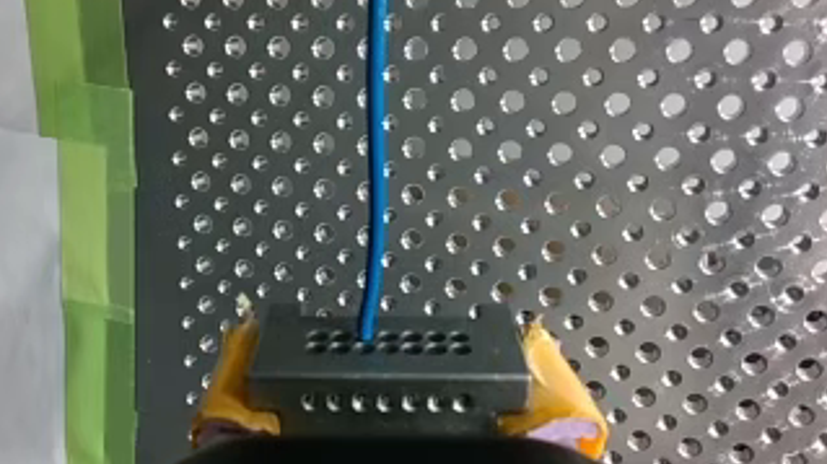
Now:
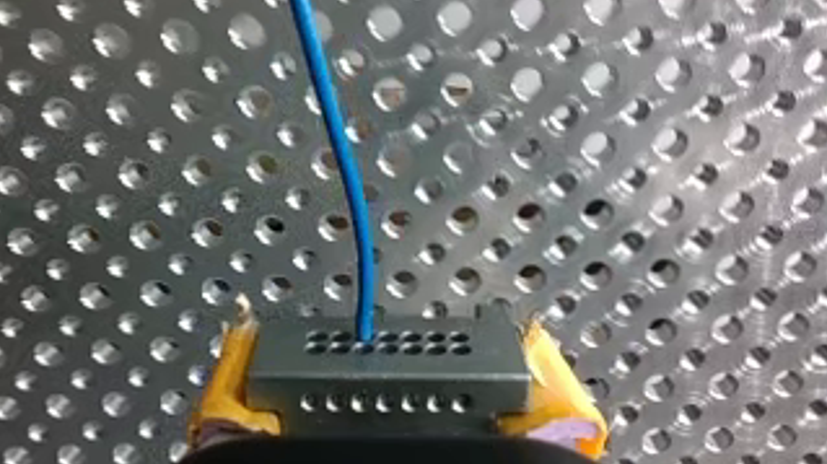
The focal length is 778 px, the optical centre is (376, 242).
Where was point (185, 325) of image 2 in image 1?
hidden
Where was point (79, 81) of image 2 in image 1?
[477, 224]
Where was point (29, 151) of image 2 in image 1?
[430, 265]
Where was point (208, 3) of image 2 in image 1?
[583, 183]
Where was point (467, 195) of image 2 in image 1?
[761, 345]
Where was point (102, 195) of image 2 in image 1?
[475, 303]
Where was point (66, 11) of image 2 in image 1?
[479, 177]
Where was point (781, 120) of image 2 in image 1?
out of view
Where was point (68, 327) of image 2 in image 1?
hidden
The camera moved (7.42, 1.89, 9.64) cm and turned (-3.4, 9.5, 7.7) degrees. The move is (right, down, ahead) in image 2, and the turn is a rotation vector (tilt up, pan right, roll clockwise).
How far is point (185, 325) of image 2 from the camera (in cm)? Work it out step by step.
In image 1: hidden, so can't triangulate
Depth ~ 25.9 cm
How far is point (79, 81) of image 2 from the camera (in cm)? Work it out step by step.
In image 1: (477, 224)
Lens distortion: small
With the camera's turn undone = (477, 224) rotated by (3.4, -9.5, -7.7) degrees = (341, 173)
Disparity in x = 341 - 79 = 262 px
Pixels from centre = 341 - 376 = -35 px
Depth = (focal length * move right - pixels from centre * move ahead) / disparity = (778 * 7.42 - (-35) * 9.64) / 262 = (5772.76 - (-337.4)) / 262 = 6110.16 / 262 = 23.3 cm
